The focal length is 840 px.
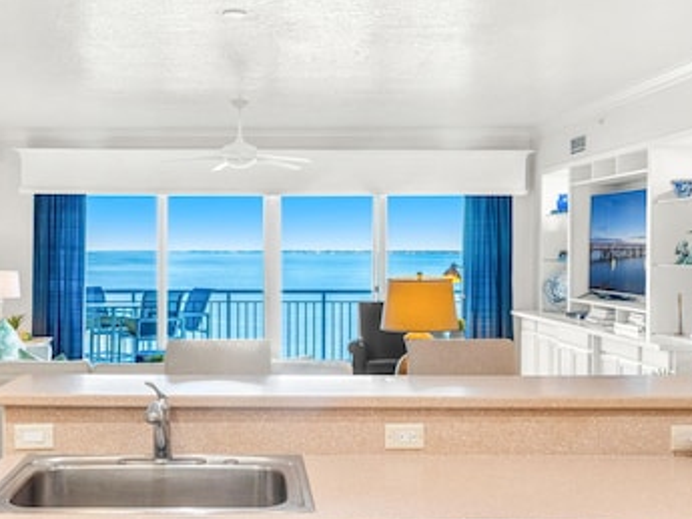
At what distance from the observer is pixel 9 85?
5831 mm

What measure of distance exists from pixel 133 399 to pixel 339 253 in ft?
20.0

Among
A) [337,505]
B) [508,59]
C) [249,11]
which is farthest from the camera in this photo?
[508,59]

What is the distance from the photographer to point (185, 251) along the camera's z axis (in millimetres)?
8378

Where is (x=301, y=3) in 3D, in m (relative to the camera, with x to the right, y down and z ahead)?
(-0.21, -1.20, 3.95)

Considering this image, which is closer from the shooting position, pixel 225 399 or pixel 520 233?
pixel 225 399

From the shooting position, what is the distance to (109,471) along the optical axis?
237 cm

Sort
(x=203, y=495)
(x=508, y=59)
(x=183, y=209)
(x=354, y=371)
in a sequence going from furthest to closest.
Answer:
(x=183, y=209)
(x=354, y=371)
(x=508, y=59)
(x=203, y=495)

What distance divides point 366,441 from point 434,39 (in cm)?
279

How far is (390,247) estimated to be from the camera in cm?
843

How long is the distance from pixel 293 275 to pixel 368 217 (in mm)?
949

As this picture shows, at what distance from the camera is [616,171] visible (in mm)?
6516

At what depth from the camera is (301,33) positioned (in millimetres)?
4452

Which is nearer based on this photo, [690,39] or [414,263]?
[690,39]

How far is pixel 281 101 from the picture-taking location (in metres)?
6.50

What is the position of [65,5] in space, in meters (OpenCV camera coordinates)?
(-1.34, -1.21, 3.93)

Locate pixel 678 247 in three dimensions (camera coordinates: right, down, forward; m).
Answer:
(2.18, -0.08, 5.68)

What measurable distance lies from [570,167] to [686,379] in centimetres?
461

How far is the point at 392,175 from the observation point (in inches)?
318

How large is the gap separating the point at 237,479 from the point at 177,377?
1.92 ft

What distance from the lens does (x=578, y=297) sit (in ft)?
23.1

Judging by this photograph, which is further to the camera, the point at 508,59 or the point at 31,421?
the point at 508,59

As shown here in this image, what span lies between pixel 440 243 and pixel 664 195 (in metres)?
3.01
